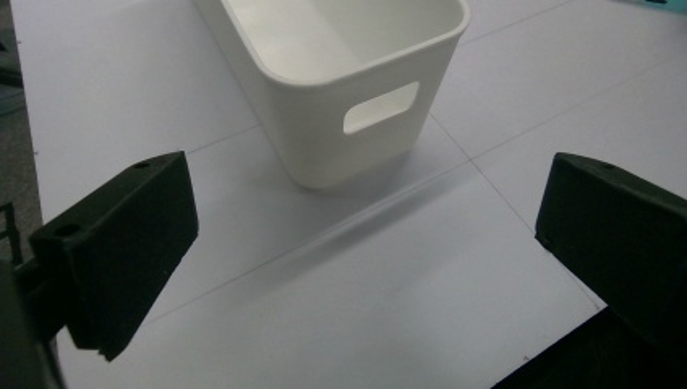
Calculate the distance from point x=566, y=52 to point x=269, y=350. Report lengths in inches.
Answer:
12.0 inches
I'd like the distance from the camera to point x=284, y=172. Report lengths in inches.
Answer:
8.8 inches
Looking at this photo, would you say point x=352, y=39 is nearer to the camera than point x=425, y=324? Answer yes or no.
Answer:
no
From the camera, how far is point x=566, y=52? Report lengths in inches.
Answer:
11.0 inches
